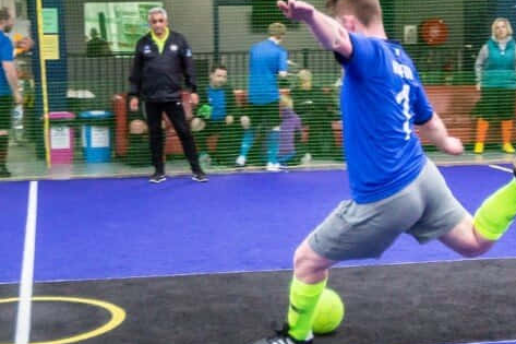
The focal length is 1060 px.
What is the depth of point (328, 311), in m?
5.730
